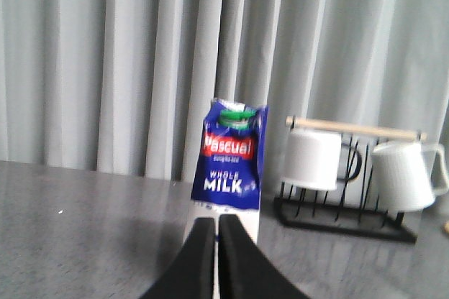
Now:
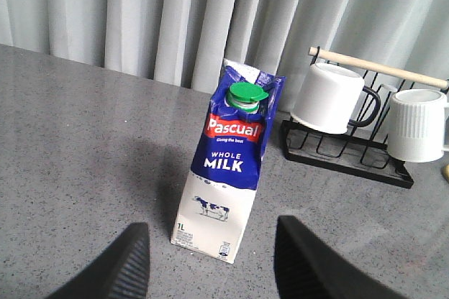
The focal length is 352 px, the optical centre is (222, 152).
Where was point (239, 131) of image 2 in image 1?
[234, 149]
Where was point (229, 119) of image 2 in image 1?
[223, 136]
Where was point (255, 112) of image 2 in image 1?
[246, 128]
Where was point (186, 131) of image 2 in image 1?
[180, 210]
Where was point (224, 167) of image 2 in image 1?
[224, 188]
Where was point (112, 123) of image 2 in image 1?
[105, 208]
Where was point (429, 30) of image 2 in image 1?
[387, 104]
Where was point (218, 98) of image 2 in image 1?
[211, 119]
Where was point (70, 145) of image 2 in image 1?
[63, 226]
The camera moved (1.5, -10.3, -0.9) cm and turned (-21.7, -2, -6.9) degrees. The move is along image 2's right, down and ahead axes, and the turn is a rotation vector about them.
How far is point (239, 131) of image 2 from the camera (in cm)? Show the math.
In image 1: (234, 149)
Lens distortion: small
With the camera's turn undone = (234, 149) rotated by (21.7, 2, 6.9) degrees = (257, 11)
Parallax in y = 11 − 131 = -120 px
Pixels from centre = 11 − 152 = -141 px
Depth = (focal length × move down − pixels from centre × move ahead) / parallax = (352 × (-10.3) − (-141) × (-0.9)) / (-120) = (-3625.6 − 126.9) / (-120) = -3752.5 / (-120) = 31.3 cm
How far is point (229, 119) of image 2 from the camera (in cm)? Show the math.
In image 1: (223, 136)
Lens distortion: small
With the camera's turn undone = (223, 136) rotated by (21.7, 2, 6.9) degrees = (247, -6)
Parallax in y = -6 − 119 = -125 px
Pixels from centre = -6 − 152 = -158 px
Depth = (focal length × move down − pixels from centre × move ahead) / parallax = (352 × (-10.3) − (-158) × (-0.9)) / (-125) = (-3625.6 − 142.2) / (-125) = -3767.8 / (-125) = 30.1 cm
